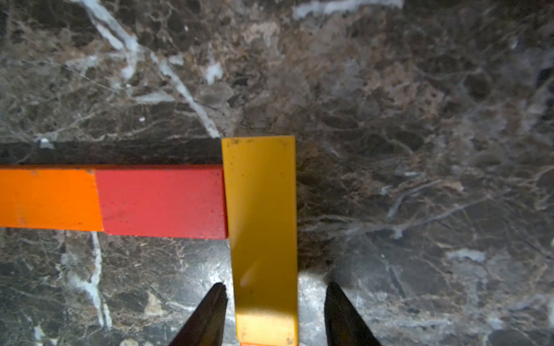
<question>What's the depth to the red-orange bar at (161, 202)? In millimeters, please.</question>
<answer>That's 90 millimeters.</answer>
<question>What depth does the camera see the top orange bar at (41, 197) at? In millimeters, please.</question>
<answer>About 96 millimeters.</answer>
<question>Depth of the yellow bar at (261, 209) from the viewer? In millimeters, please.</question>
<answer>Its depth is about 85 millimeters.</answer>
